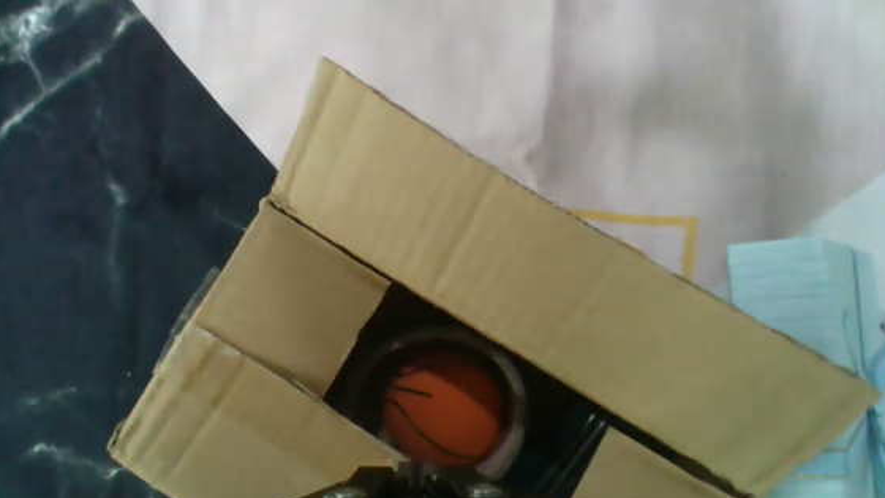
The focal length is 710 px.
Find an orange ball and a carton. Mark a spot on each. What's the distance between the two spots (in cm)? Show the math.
Orange ball: pixel (443, 413), depth ~ 33.3 cm
Carton: pixel (389, 214), depth ~ 24.3 cm
Difference in the image plane ~ 8.7 cm
Depth difference = 33.3 - 24.3 = 9.0 cm
Distance = sqrt(difference in the image plane**2 + depth difference**2) = sqrt(8.7**2 + 9.0**2) = 12.5 cm
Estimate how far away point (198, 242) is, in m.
0.400
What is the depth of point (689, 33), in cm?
39.1
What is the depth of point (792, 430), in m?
0.228
